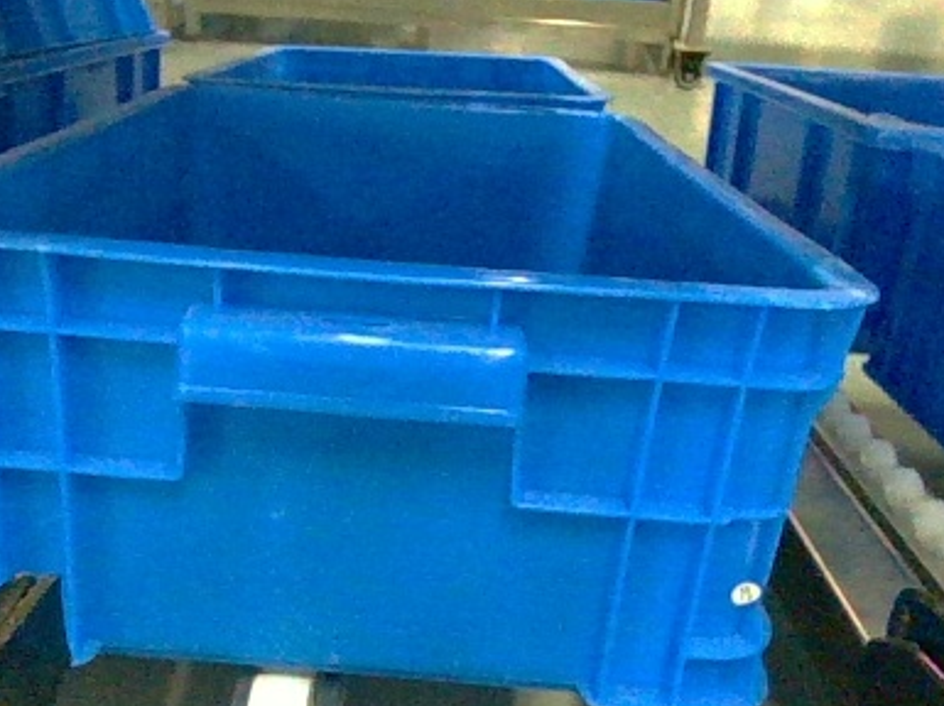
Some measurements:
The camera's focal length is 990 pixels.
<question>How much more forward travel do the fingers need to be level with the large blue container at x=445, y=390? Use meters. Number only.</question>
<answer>0.176</answer>
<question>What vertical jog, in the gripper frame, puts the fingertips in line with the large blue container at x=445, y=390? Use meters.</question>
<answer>0.088 down</answer>
